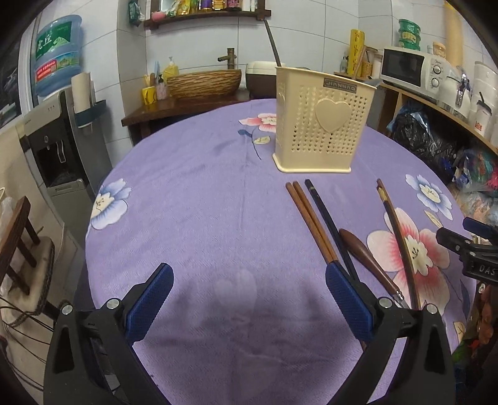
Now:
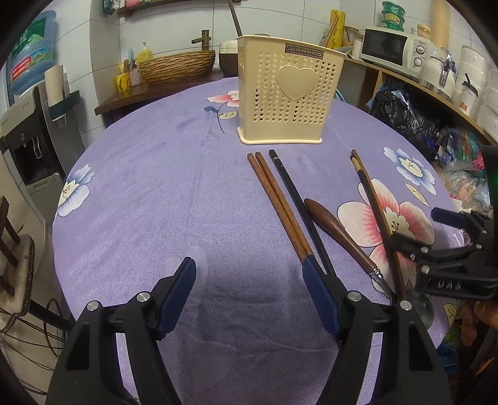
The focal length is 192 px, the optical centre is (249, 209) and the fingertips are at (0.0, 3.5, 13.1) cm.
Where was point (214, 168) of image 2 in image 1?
[256, 195]
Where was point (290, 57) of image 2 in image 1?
[327, 91]
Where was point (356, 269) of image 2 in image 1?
[382, 292]
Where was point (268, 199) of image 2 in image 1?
[307, 228]
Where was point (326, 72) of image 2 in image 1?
[358, 105]
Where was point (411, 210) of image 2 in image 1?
[430, 237]
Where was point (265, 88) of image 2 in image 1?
[303, 120]
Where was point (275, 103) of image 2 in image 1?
[312, 134]
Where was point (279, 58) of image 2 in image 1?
[318, 92]
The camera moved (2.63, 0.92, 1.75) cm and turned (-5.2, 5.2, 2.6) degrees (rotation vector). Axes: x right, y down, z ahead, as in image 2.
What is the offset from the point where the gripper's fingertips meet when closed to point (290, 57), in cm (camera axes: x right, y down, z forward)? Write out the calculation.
Same point in image 1: (327, 91)
Lens distortion: too large to triangulate
Depth by eye ≈ 17.1 cm
Right of the camera ≈ 4.9 cm
Down from the camera ≈ -18.1 cm
From the fingertips = (right, down, depth) - fingertips = (4.9, -18.1, 17.1) - (0.0, 3.5, 13.1) = (4.9, -21.6, 4.0) cm
Between the fingers? no
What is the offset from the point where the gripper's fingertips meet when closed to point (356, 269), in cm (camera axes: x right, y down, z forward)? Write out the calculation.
Same point in image 1: (382, 292)
Lens distortion: too large to triangulate
Depth by eye ≈ 14.0 cm
Right of the camera ≈ 9.2 cm
Down from the camera ≈ 5.2 cm
From the fingertips = (right, down, depth) - fingertips = (9.2, 5.2, 14.0) - (0.0, 3.5, 13.1) = (9.2, 1.7, 0.9) cm
Between the fingers? no
